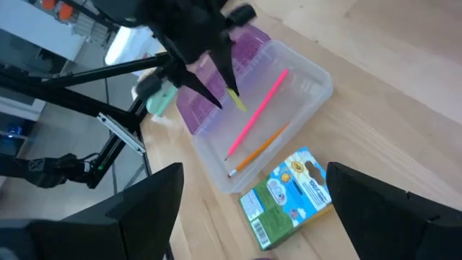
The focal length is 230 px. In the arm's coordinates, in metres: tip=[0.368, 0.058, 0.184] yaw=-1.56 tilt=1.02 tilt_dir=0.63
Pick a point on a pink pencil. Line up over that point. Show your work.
Pink pencil: at (278, 82)
Spot straight below the gripper: (372, 204)
Offset right in the image ≈ -0.087 m
Offset up in the image ≈ 0.185 m
Image right, in the arm's axes = (cos(yaw), sin(yaw)) = (cos(-1.56), sin(-1.56)) = (0.011, -1.000)
Image up, in the arm's axes = (-sin(yaw), cos(yaw)) = (1.000, 0.011)
Move = offset right · image right + offset up · image up = -0.087 · (0.011, -1.000) + 0.185 · (1.000, 0.011) = (0.184, 0.089) m
Goal = tip + move = (0.368, 0.058) + (0.184, 0.089) = (0.552, 0.147) m
Length of the move = √(0.184² + 0.089²) = 0.204 m
Lined up to begin with (within 0.02 m)? 0.204 ≥ 0.02, so no
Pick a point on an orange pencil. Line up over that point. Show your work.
Orange pencil: at (234, 172)
Spot straight below the gripper: (372, 204)
Offset right in the image ≈ -0.176 m
Offset up in the image ≈ 0.061 m
Image right, in the arm's axes = (cos(yaw), sin(yaw)) = (cos(-1.56), sin(-1.56)) = (0.011, -1.000)
Image up, in the arm's axes = (-sin(yaw), cos(yaw)) = (1.000, 0.011)
Move = offset right · image right + offset up · image up = -0.176 · (0.011, -1.000) + 0.061 · (1.000, 0.011) = (0.059, 0.177) m
Goal = tip + move = (0.368, 0.058) + (0.059, 0.177) = (0.427, 0.235) m
Length of the move = √(0.059² + 0.177²) = 0.187 m
Lined up to begin with (within 0.02 m)? 0.187 ≥ 0.02, so no
